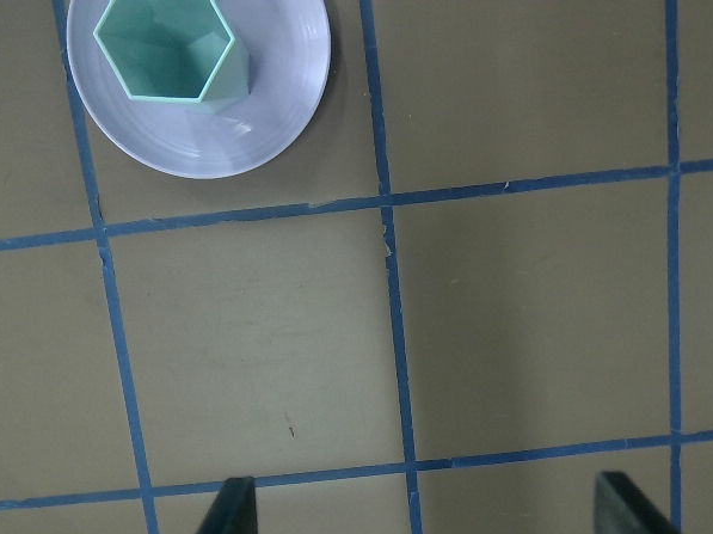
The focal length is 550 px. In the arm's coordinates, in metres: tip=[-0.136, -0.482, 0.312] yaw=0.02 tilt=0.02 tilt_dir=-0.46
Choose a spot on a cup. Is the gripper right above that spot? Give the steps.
Cup: at (170, 48)
Where the gripper would land: (390, 310)
Gap right in the picture ~ -0.166 m
Gap up in the picture ~ 0.213 m
Picture right, in the arm's axes = (cos(yaw), sin(yaw)) = (cos(0.02), sin(0.02)) = (1.000, 0.020)
Picture up, in the arm's axes = (-sin(yaw), cos(yaw)) = (-0.020, 1.000)
Move = gap right * picture right + gap up * picture up = -0.166 * (1.000, 0.020) + 0.213 * (-0.020, 1.000) = (-0.170, 0.210) m
New position = tip + move = (-0.136, -0.482) + (-0.170, 0.210) = (-0.306, -0.272) m
Distance to move = sqrt((-0.170)**2 + 0.210**2) = 0.270 m
Lined up (within 0.02 m)? 0.270 >= 0.02, so no
